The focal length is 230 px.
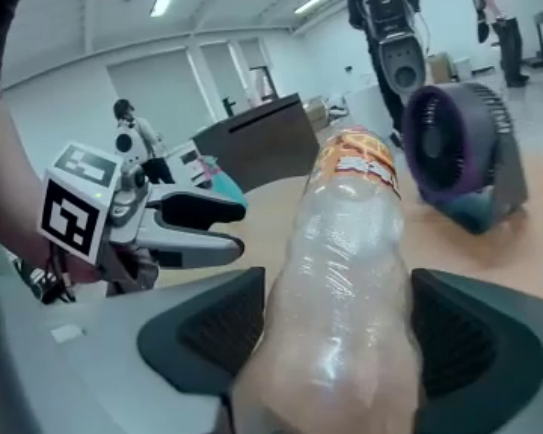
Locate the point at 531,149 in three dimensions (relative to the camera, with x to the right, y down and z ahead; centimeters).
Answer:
(139.9, -28.7, 69.1)

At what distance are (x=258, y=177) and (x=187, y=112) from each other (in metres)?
3.180

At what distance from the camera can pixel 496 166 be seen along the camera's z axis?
15.3cm

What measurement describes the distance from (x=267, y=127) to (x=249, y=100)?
3.506 meters

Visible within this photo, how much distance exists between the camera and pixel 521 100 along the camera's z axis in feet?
3.571

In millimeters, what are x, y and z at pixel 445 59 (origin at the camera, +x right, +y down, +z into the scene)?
(3064, -2811, 2664)

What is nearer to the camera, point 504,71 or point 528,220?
point 528,220

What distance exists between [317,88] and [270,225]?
18.257ft

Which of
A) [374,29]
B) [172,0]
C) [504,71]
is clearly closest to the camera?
[374,29]

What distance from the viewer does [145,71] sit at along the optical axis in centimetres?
332.0

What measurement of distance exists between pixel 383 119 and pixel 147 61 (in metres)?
3.937

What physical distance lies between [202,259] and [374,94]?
2.228 metres

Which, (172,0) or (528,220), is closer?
(528,220)

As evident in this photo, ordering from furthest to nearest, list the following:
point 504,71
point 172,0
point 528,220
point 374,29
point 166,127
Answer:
point 166,127 > point 172,0 > point 504,71 > point 374,29 > point 528,220

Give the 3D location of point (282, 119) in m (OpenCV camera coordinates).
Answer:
(0.058, -0.695, 1.566)

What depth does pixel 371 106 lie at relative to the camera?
1.907 m

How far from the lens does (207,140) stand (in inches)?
57.37

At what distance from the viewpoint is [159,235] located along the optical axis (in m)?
0.205

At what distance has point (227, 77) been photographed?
163.61 inches

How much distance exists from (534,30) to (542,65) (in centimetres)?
87.7

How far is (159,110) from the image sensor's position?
140.56 inches

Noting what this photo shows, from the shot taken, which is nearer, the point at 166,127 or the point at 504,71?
the point at 504,71

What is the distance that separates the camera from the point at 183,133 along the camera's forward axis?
12.658 feet
